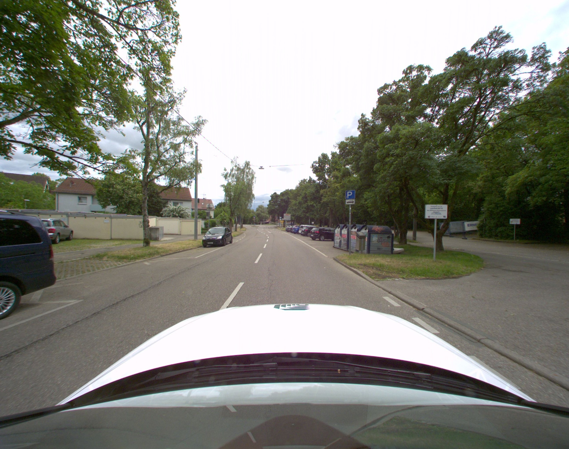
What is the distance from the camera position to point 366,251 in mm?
11370

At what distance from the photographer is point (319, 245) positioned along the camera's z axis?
1618 cm

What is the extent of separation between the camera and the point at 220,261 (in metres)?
9.53

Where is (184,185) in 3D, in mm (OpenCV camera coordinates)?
(-7419, -2643, 15207)

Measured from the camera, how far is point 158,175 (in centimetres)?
1293

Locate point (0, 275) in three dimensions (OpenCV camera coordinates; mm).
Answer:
(-4987, 903, 3692)

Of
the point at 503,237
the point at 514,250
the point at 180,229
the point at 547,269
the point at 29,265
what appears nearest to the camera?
the point at 29,265

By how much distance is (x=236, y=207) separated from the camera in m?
37.5

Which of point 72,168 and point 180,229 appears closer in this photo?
point 72,168

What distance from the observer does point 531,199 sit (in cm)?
1684

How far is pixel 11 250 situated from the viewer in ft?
12.7

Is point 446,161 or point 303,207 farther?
point 303,207

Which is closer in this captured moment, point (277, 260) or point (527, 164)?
point (277, 260)

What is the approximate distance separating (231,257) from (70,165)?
7161mm

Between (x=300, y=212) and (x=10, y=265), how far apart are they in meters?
48.1

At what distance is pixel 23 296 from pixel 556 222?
1347 inches

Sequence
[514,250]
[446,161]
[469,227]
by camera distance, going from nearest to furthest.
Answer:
1. [446,161]
2. [514,250]
3. [469,227]

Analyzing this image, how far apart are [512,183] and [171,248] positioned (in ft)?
90.9

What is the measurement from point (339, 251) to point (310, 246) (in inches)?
123

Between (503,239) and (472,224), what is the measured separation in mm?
4252

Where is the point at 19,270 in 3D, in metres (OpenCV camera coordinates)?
(-4.95, 0.86, 3.92)

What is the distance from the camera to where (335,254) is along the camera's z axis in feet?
37.3

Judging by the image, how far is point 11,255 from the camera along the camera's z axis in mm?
3851
